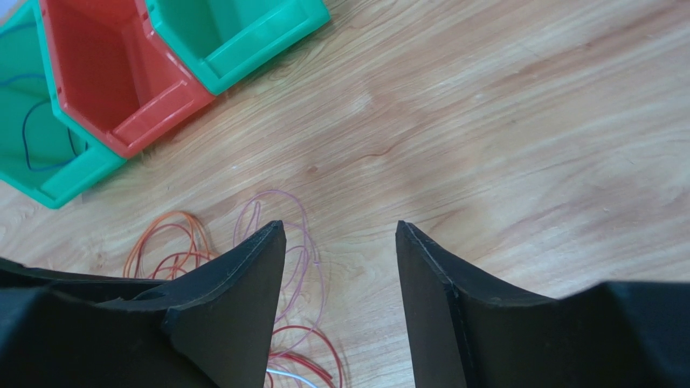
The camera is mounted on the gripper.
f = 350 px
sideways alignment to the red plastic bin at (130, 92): Left by 226 millimetres
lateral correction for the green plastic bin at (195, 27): Left by 127 millimetres
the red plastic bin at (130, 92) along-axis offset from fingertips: 237 millimetres
